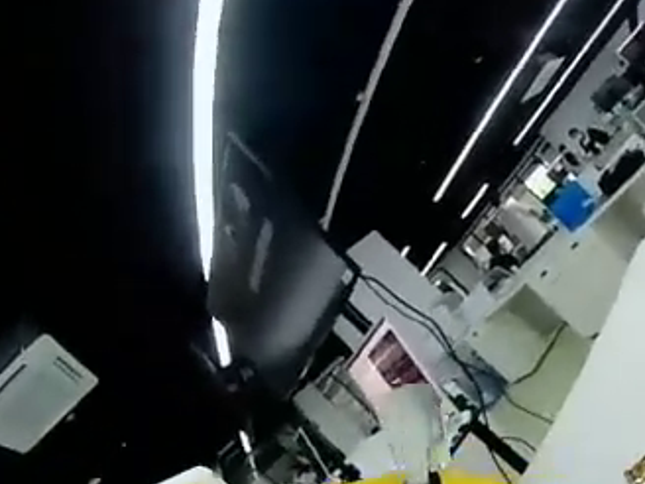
1. Quick one: depth of the spot at pixel 482,30?
11.7 feet
2. What's the distance to the spot at pixel 638,431 from the camera position?
1.2 feet
3. What's the depth of the spot at pixel 529,128 in this frame?
17.0 feet
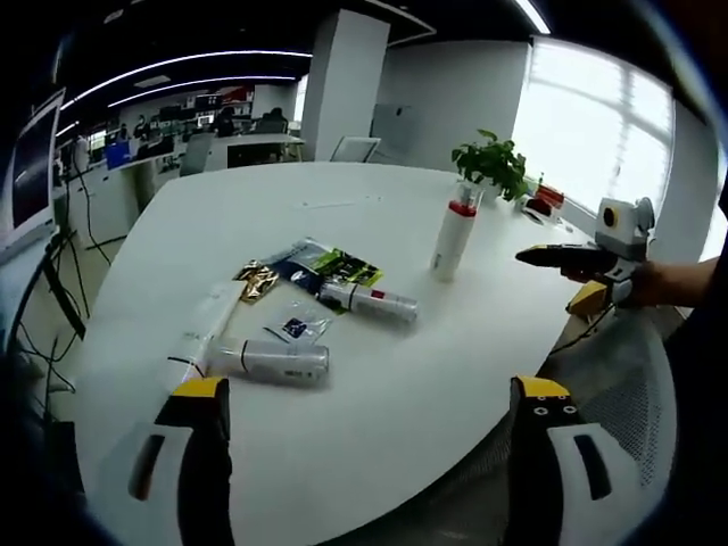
4. Quick one: depth of the spot at pixel 284,87?
14.6 feet
5. What's the distance to the spot at pixel 309,98 from the camera position?
7.9 feet
6. What's the depth of the spot at pixel 209,299 in this frame?
0.8 feet
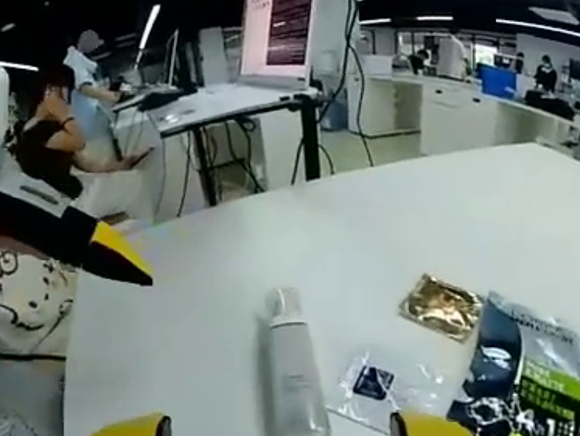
7. Quick one: depth of the spot at pixel 506,263?
1.0 feet
8. What's the distance to the spot at pixel 285,203 from the camera position?
1.5 feet
9. What's the depth of the spot at pixel 428,41 in this frame?
15.2 feet
